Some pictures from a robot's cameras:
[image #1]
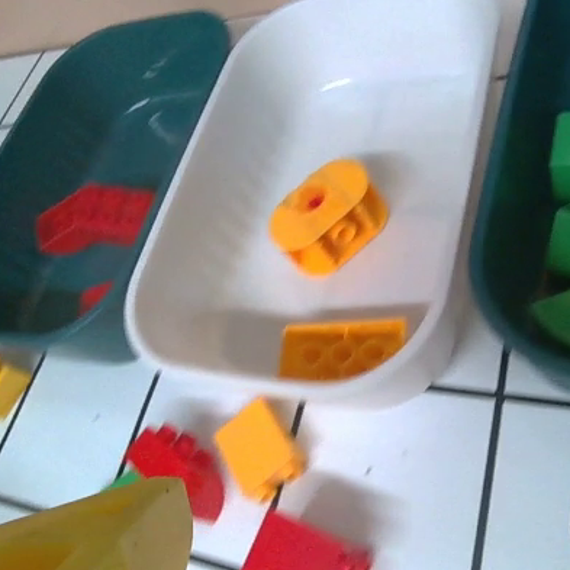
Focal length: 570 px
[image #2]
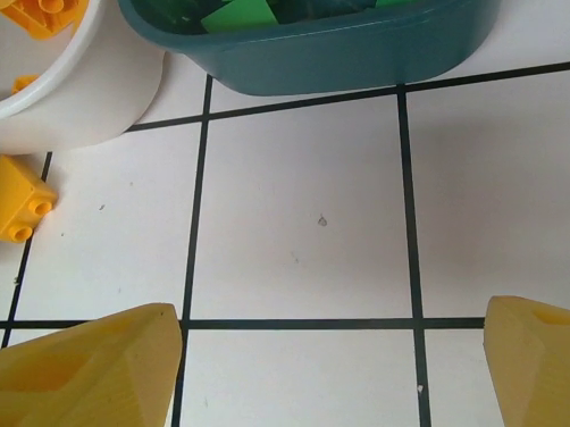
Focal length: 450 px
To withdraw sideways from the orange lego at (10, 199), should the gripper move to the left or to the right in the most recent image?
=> Right.
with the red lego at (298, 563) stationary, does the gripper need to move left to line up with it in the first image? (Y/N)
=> Y.
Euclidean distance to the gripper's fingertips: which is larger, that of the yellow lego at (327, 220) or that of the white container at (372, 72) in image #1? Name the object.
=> The white container.
